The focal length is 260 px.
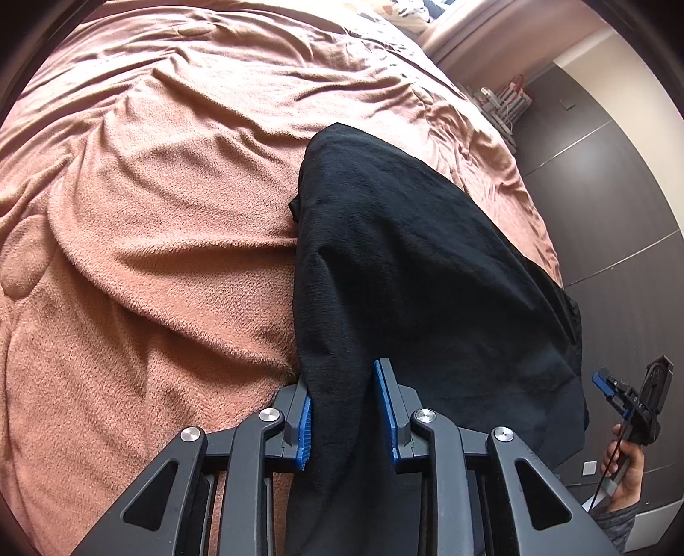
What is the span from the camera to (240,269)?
0.123 metres

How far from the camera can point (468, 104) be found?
516 millimetres

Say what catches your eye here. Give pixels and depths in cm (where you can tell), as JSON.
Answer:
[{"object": "dark wardrobe wall", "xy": [619, 192]}, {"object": "brown blanket", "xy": [149, 213], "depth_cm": 10.7}]

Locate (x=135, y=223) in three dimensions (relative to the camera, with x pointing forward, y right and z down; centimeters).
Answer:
(10.1, -10.8, -3.8)

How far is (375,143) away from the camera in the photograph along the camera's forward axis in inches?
5.84

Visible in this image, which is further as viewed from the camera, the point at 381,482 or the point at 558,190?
the point at 558,190

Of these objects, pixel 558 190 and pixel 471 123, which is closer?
pixel 471 123

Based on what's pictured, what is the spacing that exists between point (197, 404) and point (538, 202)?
163.2 centimetres

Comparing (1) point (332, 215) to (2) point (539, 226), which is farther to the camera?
(2) point (539, 226)

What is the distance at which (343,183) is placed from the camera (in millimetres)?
122

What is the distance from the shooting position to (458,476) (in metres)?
0.051

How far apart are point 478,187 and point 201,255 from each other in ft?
1.263

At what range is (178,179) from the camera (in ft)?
0.397

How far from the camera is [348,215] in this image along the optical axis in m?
0.116

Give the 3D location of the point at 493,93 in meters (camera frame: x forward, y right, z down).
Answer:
(0.941, 0.817, -1.106)

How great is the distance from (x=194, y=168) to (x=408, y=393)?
0.167 meters

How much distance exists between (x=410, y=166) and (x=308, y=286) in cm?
10.9

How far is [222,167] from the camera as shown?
13.8cm
